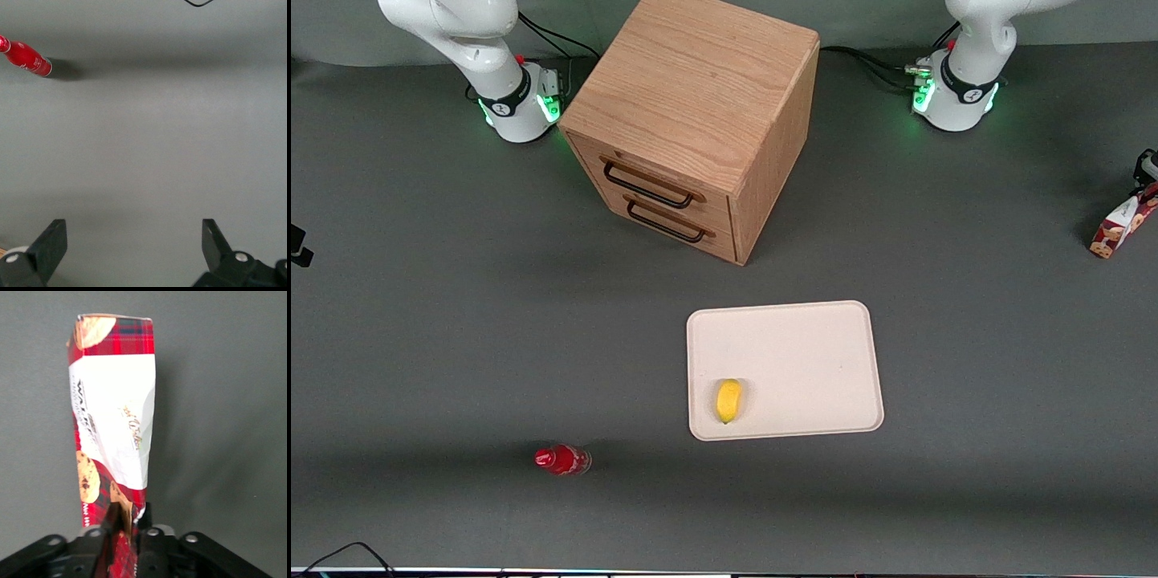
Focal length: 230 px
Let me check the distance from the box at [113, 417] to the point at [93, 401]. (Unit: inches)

0.6 in.

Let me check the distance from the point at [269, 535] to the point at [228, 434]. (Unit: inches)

4.6 in.

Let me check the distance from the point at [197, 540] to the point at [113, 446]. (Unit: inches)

2.6 in.

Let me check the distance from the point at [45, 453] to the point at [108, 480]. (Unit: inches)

3.6 in.

